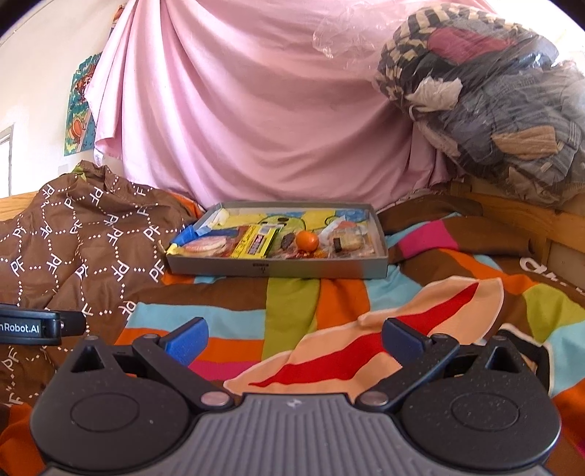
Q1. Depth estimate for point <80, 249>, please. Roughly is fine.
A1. 13 inches

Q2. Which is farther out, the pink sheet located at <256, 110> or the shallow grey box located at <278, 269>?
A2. the pink sheet

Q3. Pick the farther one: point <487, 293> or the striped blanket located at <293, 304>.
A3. the striped blanket located at <293, 304>

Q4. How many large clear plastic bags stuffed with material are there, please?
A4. There is one large stuffed plastic bag.

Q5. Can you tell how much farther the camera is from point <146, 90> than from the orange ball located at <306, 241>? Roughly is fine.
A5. 6 inches

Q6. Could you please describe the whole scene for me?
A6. A black gripper reaches in from the bottom of the view, over a surface covered with colourful patterned cloth. Beyond it is a shallow container holding an assortment of items, with draped fabric hanging behind. A large clear plastic bag stuffed with what looks like cloth sits at the upper right.

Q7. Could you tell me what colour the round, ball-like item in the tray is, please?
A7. It is orange.

